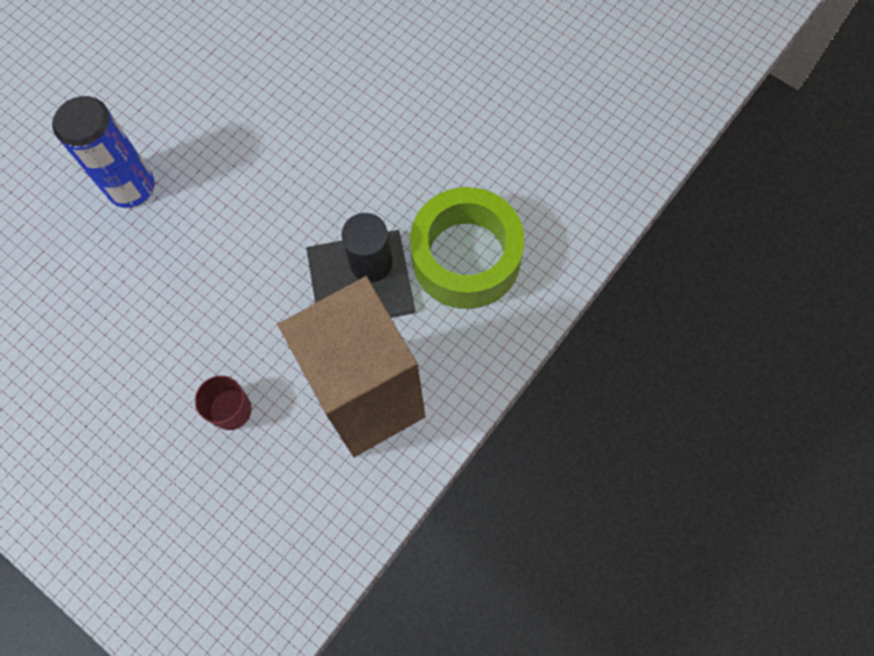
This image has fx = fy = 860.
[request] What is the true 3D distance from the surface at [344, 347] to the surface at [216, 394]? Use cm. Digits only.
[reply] 23.2
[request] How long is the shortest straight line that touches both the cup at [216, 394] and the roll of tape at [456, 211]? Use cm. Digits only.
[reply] 20.0
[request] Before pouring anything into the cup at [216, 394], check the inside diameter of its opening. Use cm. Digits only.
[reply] 4.3
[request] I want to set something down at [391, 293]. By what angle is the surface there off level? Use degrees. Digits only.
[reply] 0
